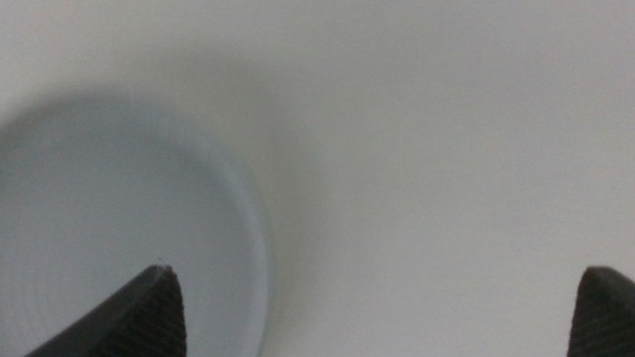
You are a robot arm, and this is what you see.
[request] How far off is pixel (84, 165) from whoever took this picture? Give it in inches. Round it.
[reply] Depth: 13 in.
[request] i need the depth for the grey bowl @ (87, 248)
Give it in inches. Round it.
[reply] Looks like 13 in.
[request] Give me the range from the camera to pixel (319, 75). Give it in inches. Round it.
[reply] It's 13 in away.
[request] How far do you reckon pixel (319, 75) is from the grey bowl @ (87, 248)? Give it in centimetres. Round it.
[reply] 15 cm or so.
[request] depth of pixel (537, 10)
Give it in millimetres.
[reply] Estimated at 310 mm.
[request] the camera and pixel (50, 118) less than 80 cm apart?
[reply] yes
